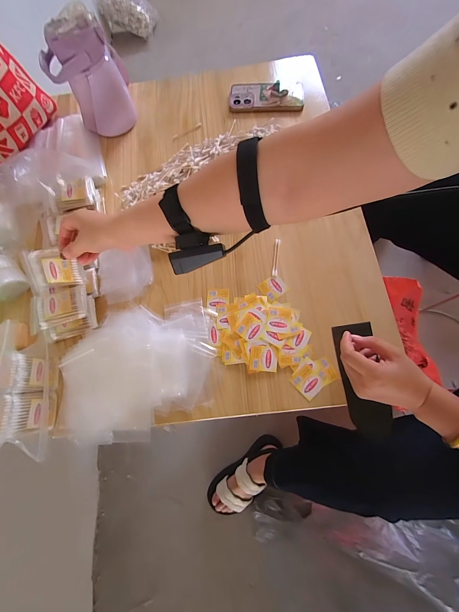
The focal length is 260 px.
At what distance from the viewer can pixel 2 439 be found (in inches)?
13.20

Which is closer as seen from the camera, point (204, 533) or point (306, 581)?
point (306, 581)

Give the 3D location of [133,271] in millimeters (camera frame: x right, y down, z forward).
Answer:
(-169, -61, 451)

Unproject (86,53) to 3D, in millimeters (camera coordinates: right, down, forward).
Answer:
(-245, -432, 438)

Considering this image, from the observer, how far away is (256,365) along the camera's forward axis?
1.339 ft

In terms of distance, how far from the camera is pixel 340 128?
0.205 m

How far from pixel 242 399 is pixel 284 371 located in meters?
0.079

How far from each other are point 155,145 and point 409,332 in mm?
870

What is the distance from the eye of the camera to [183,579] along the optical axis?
0.766 metres

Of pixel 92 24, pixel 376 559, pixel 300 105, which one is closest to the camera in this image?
pixel 92 24

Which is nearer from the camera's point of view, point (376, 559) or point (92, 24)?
point (92, 24)

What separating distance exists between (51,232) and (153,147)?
0.919ft

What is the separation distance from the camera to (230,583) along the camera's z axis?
735mm

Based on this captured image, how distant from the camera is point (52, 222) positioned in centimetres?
48.4

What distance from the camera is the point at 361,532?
0.711 m

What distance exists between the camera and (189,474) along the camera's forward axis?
838 millimetres

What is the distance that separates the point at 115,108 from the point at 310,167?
52.9 centimetres

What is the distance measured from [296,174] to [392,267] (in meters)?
0.885

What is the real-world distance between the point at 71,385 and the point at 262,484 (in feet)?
1.938

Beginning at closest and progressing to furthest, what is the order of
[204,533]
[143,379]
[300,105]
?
[143,379] → [300,105] → [204,533]

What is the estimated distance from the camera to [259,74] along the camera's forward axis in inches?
24.51

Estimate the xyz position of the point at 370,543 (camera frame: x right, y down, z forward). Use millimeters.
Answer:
(381, 645, 693)

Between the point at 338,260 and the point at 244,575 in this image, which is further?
the point at 244,575
